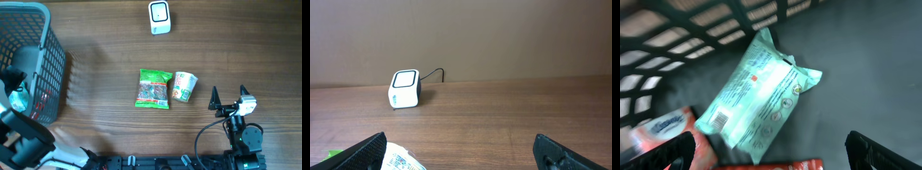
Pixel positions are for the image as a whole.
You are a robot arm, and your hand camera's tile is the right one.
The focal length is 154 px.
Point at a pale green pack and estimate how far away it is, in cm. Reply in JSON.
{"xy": [761, 94], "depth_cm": 15.5}
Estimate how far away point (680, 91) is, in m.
0.186
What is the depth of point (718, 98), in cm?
15.9
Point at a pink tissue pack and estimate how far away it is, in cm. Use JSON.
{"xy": [660, 130], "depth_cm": 14.5}
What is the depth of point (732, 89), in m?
0.156
